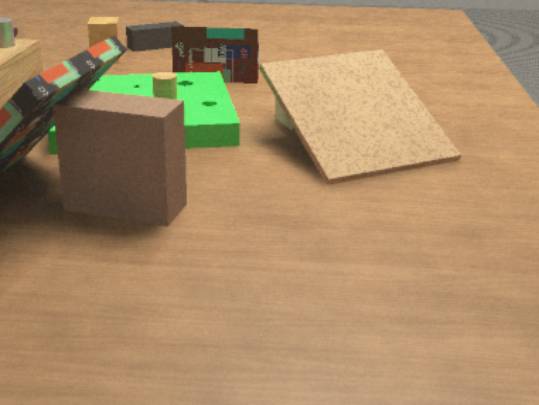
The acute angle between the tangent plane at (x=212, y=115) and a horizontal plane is 0°.
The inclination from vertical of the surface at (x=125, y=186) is 0°.
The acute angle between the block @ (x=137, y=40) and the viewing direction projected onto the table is 61°.
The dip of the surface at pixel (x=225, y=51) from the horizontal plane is 90°.
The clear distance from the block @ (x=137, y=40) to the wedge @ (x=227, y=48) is 125mm.
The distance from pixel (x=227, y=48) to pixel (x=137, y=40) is 196mm.
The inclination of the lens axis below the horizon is 26°.
